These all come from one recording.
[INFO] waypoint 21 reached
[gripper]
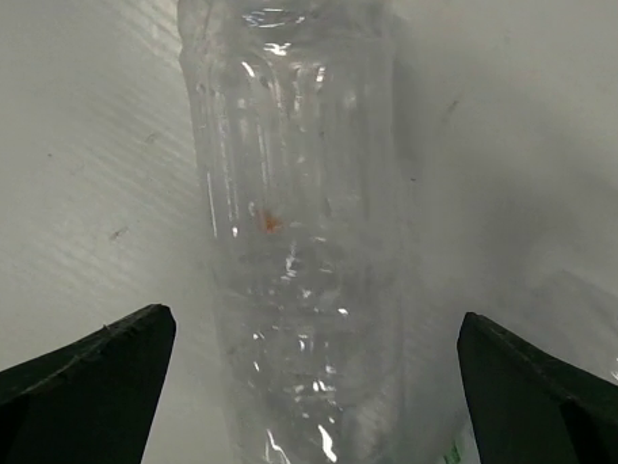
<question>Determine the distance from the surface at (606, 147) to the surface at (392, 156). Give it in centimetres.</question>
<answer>8.1 centimeters</answer>
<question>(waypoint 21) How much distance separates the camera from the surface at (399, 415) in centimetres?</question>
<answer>22.3 centimeters</answer>
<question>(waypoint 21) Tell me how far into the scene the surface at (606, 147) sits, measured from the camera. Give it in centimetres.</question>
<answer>19.5 centimeters</answer>
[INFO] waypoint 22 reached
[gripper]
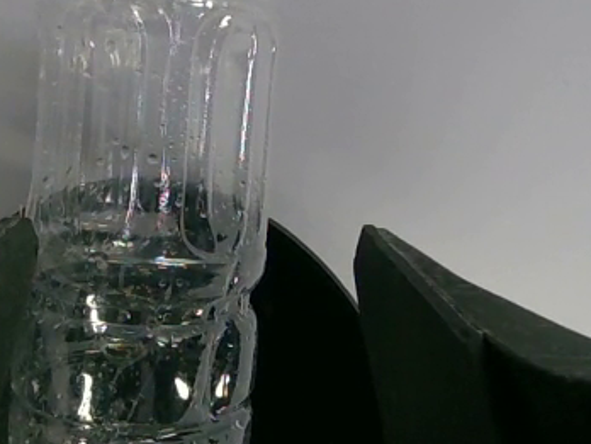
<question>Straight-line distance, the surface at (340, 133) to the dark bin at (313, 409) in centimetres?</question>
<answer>10.9 centimeters</answer>
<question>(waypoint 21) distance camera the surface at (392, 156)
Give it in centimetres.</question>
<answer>20.0 centimeters</answer>
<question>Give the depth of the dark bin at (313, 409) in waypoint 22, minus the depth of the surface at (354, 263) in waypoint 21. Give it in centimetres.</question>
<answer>5.8 centimeters</answer>
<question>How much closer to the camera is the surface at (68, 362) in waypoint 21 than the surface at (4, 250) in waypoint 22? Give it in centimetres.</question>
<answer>2.6 centimeters</answer>
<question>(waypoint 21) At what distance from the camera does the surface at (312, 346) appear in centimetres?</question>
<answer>21.8 centimeters</answer>
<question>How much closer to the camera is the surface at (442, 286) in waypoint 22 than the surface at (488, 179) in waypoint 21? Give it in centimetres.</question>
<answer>9.1 centimeters</answer>
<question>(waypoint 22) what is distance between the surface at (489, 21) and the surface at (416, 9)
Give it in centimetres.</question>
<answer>2.1 centimeters</answer>
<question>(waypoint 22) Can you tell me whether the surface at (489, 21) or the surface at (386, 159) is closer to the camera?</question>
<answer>The surface at (489, 21)</answer>
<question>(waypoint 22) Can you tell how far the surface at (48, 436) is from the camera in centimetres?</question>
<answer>16.3 centimeters</answer>
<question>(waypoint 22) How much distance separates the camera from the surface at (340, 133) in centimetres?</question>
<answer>22.7 centimeters</answer>
